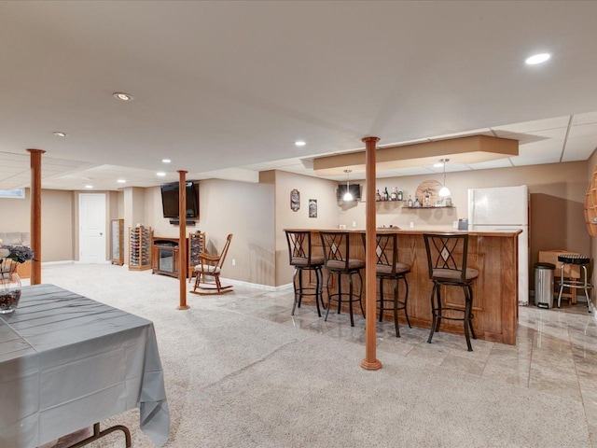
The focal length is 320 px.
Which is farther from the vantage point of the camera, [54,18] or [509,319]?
[509,319]

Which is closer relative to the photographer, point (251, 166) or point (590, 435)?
point (590, 435)

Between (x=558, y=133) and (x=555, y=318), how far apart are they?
2.49 m

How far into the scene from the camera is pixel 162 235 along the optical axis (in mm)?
8500

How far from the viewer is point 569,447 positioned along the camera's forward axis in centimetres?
191

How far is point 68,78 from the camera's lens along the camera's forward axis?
1.76 metres

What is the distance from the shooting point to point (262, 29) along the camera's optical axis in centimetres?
131

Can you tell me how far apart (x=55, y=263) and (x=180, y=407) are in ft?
31.2

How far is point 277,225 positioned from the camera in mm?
6160

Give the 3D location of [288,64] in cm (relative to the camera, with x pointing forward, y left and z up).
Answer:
(162, 5, 80)

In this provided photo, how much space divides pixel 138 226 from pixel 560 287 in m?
9.14

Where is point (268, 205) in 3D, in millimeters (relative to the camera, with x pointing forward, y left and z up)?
(6238, 587, 352)

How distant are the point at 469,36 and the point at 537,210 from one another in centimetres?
557

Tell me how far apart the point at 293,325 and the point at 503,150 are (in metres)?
3.49

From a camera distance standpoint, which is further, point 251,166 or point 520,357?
point 251,166

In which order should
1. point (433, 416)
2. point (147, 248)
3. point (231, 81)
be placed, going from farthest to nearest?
point (147, 248), point (433, 416), point (231, 81)

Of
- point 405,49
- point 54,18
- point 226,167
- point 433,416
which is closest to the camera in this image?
point 54,18

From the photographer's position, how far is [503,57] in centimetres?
154

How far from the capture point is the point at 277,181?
6168mm

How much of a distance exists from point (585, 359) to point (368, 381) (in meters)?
2.20

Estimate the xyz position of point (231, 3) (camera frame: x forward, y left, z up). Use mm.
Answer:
(1145, 237, 783)

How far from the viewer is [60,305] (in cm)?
210

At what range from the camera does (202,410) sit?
230 centimetres
